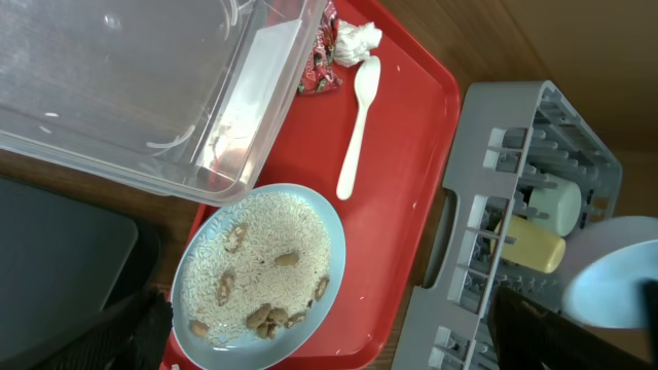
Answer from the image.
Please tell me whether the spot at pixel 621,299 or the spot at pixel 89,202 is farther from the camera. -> spot at pixel 621,299
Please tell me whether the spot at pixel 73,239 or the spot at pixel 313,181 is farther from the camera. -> spot at pixel 313,181
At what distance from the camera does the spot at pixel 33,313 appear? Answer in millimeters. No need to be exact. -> 228
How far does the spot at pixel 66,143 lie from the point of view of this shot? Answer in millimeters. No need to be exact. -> 218
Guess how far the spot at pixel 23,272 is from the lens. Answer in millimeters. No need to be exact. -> 222
